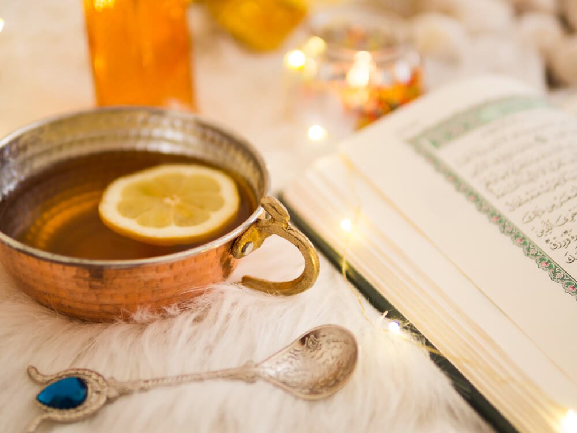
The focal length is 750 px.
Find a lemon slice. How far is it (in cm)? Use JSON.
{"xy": [169, 203], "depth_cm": 30.9}
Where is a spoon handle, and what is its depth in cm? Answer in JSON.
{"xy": [184, 378], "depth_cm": 26.3}
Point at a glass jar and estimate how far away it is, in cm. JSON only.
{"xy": [352, 69], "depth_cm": 40.6}
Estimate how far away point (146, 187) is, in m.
0.318
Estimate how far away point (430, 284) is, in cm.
28.7
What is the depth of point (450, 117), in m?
0.353
